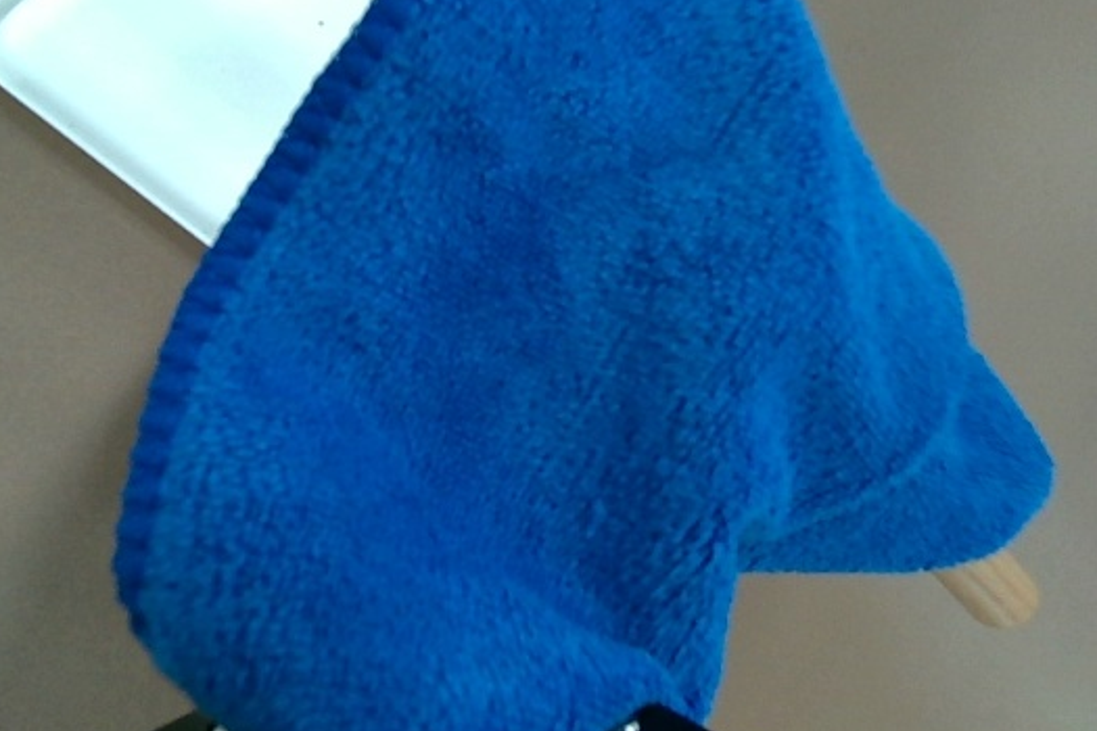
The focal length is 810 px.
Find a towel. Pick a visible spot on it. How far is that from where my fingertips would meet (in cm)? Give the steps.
Where the fingertips would meet: pixel (450, 636), depth ≈ 16.4 cm
Towel: pixel (567, 333), depth ≈ 7.6 cm
Forward = object depth − fingertip depth = 7.6 − 16.4 = -8.8 cm
Right of the fingertips ≈ 1.6 cm
Down from the fingertips ≈ -6.2 cm
Total distance = √(forward² + right² + down²) = √((-8.8)² + 1.6² + (-6.2)²) = 10.9 cm
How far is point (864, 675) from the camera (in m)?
0.34
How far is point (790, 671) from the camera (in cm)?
31.8
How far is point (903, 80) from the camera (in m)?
0.34
